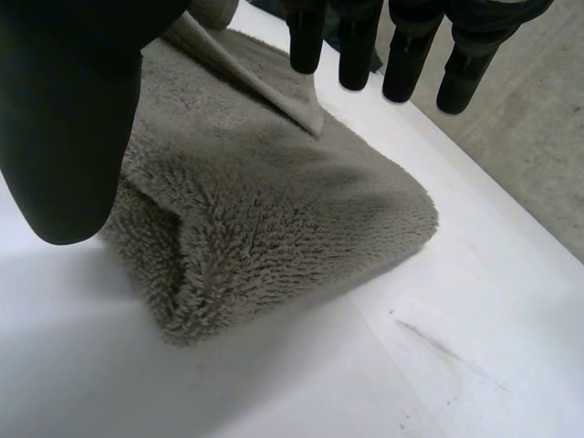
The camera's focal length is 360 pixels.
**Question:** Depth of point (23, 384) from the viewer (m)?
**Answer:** 0.096 m

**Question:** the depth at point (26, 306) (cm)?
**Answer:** 10.8 cm

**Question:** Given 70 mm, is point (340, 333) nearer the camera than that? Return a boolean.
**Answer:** false

